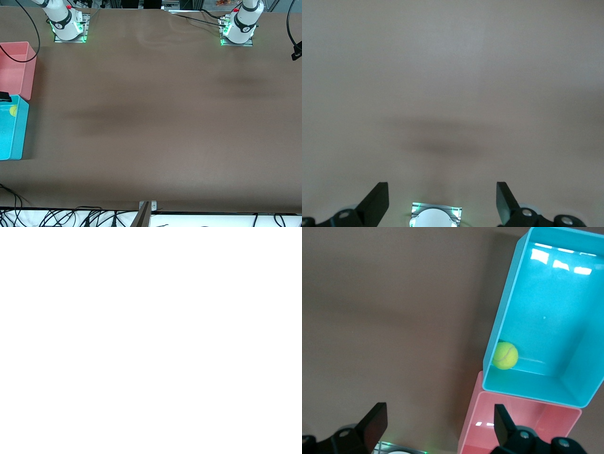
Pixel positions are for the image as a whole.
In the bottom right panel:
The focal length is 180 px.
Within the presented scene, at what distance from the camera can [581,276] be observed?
39.3 cm

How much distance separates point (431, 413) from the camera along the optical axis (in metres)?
0.57

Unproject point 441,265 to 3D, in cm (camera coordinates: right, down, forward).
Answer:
(-2.9, -16.5, 39.4)

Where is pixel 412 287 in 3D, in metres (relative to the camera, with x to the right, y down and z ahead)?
(-0.094, -0.122, 0.416)

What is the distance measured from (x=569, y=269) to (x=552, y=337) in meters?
0.16

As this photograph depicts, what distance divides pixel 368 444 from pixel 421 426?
51.8 cm

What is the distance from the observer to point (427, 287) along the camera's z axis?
415 millimetres

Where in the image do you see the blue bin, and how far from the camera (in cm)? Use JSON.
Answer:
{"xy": [547, 289], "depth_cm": 40.8}

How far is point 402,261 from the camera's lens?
395mm

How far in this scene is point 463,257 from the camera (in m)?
0.39

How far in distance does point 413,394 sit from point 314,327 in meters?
0.32

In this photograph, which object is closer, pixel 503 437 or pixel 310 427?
pixel 503 437

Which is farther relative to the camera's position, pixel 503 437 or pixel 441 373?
pixel 441 373

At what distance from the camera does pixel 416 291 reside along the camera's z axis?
0.42m

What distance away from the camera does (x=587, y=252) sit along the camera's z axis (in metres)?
0.37

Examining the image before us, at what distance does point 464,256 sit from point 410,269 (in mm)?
121

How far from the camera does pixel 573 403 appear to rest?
1.365 ft

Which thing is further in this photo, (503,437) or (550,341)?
(550,341)
